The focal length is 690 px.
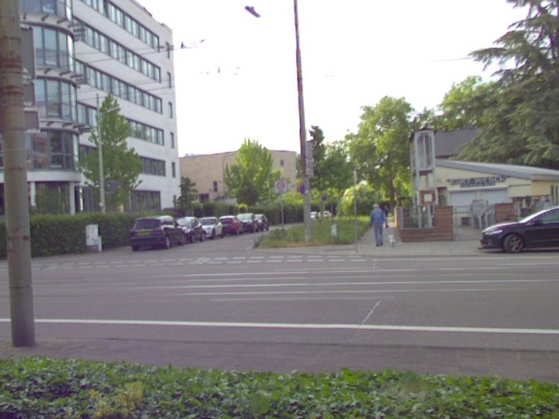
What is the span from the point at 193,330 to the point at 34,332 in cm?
266

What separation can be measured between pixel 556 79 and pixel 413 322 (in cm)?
7691

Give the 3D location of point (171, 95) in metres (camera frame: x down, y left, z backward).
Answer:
(-11.85, 11.65, -73.29)

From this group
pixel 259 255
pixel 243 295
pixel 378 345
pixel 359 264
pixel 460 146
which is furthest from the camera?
pixel 460 146

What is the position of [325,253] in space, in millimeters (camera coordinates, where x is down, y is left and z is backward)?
(1691, -1691, -27931)

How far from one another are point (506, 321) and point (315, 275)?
7.98 meters

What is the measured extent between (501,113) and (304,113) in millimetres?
50526

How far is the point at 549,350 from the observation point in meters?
8.77

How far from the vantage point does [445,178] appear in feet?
150

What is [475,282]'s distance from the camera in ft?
50.8

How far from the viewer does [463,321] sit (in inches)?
424

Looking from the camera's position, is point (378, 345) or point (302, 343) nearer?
point (378, 345)

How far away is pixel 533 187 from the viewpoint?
144 ft

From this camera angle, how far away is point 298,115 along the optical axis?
103 ft

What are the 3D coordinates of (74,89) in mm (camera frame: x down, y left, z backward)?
(-7496, 13111, -42929)

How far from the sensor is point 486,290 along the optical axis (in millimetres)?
13819

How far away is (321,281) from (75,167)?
2887cm

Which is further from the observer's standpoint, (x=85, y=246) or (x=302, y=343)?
(x=85, y=246)

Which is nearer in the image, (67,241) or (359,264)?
(359,264)

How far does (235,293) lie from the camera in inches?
591

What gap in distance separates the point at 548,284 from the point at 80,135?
1389 inches

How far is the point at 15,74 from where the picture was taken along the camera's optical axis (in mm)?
8799

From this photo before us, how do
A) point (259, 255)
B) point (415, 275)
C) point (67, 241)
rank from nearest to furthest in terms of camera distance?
1. point (415, 275)
2. point (259, 255)
3. point (67, 241)
